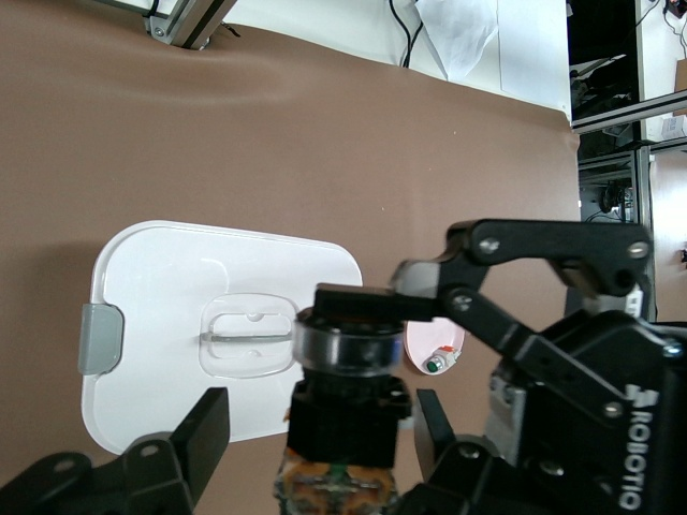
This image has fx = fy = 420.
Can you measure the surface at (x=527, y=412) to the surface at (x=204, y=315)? About 0.395 metres
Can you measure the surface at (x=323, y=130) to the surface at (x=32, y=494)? About 0.699 metres
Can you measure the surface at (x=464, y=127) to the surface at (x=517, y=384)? About 0.956 metres
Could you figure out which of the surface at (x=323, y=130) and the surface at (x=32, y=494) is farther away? The surface at (x=323, y=130)
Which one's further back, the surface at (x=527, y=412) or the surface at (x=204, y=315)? The surface at (x=204, y=315)
